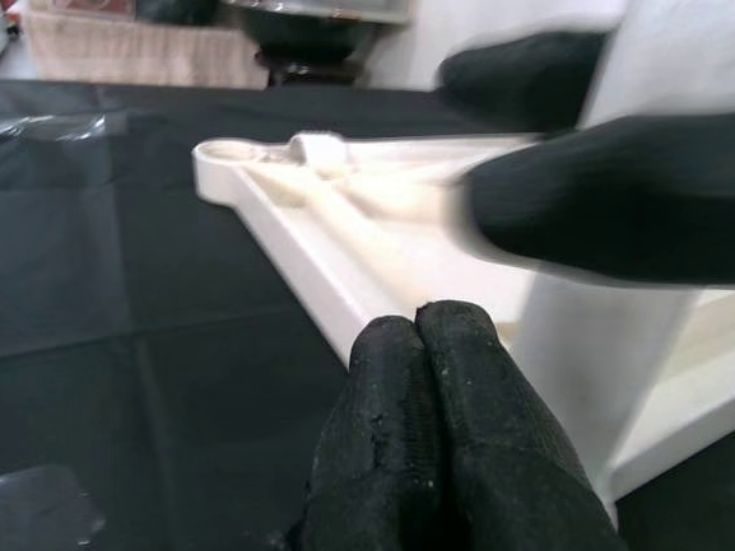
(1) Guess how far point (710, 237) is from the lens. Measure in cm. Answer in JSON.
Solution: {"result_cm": 6.2}
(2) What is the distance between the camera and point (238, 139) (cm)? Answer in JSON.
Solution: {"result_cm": 49.2}
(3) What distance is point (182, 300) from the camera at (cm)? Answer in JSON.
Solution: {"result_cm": 26.8}
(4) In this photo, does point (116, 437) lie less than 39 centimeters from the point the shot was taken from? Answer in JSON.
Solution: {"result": true}
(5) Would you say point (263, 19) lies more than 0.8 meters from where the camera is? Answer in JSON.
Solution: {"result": true}
